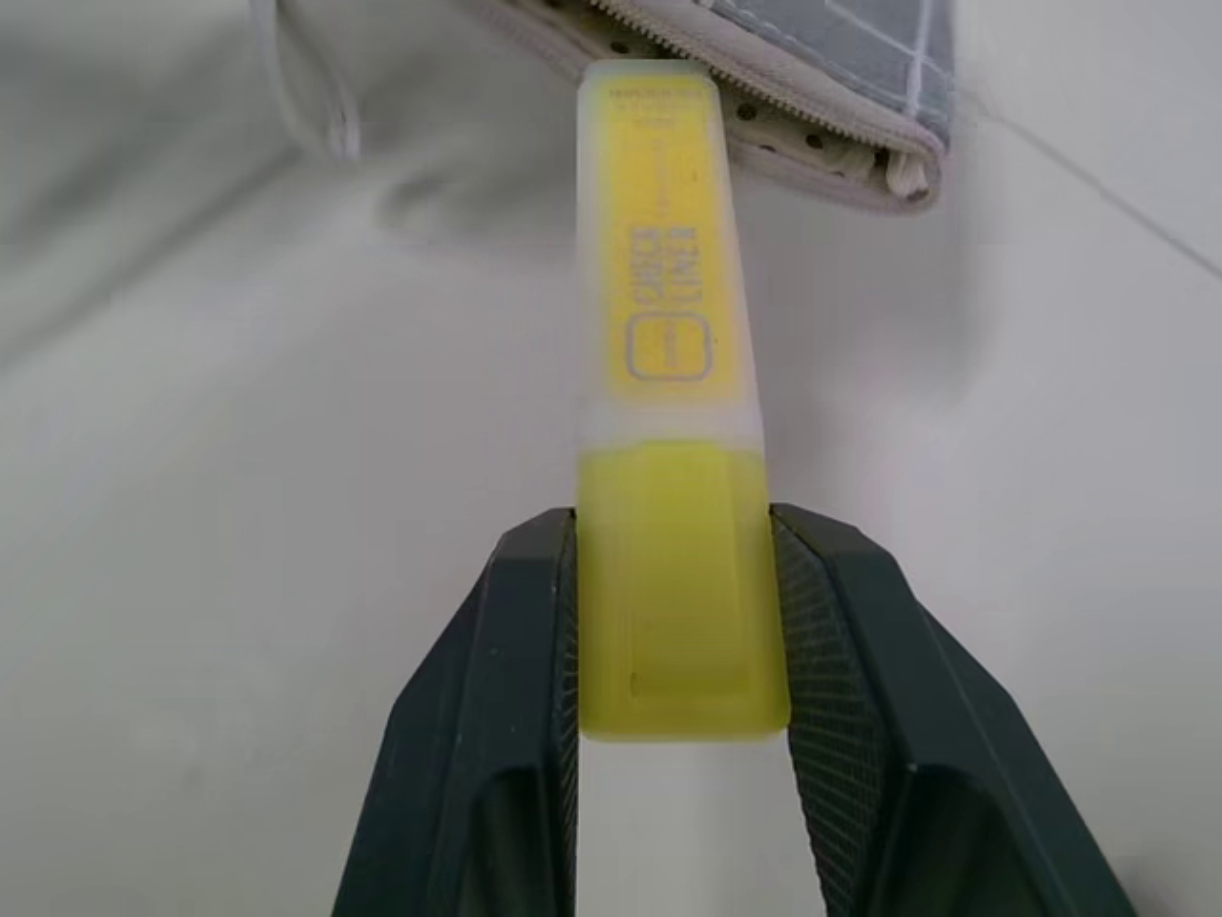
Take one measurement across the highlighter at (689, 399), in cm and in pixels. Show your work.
Actual size ≈ 2.2 cm
Edge pixels: (586, 404), (756, 397)
Size in pixels = sqrt((756 - 586)^2 + (404 - 397)^2) = 170 px
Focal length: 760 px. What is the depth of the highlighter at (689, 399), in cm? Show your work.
Distance from the camera = focal length * actual size / size in pixels = 760 * 2.2 / 170 = 9.8 cm
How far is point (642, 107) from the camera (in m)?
0.12
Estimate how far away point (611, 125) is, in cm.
12.1
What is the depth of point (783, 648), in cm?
8.4
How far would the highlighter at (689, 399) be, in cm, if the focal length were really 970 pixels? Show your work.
Distance from the camera = focal length * actual size / size in pixels = 970 * 2.2 / 170 = 12.6 cm
